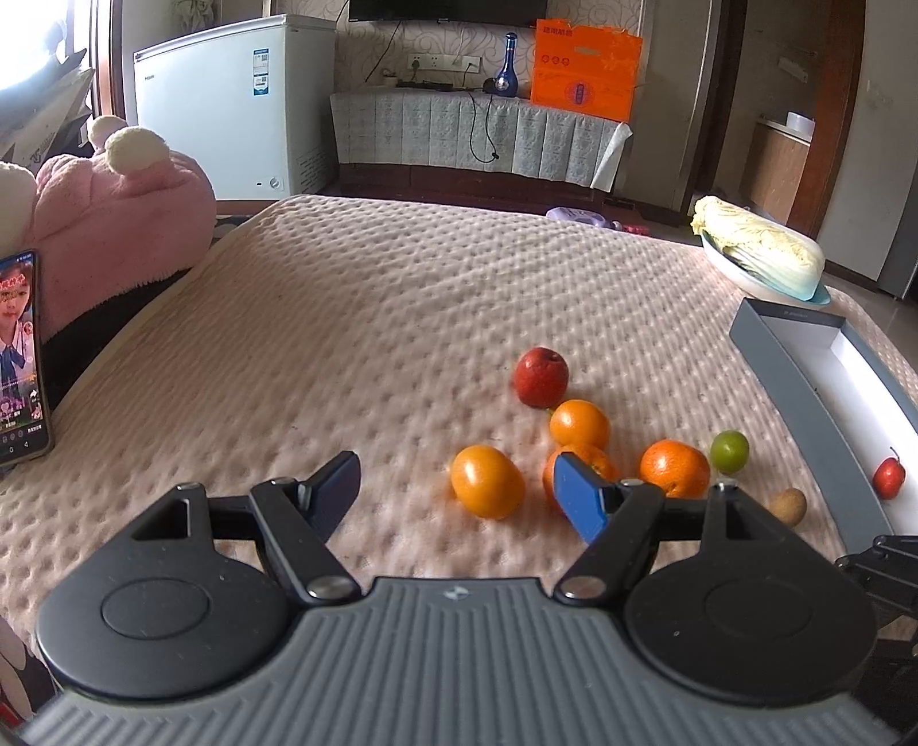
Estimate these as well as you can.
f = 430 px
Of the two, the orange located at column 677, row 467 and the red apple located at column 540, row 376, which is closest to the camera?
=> The orange
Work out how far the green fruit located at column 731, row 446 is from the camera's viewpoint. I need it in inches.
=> 8.4in
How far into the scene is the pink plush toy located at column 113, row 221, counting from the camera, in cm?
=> 25.0cm
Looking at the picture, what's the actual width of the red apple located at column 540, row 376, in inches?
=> 1.3in
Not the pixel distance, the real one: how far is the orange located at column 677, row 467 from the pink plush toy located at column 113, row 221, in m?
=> 0.429m
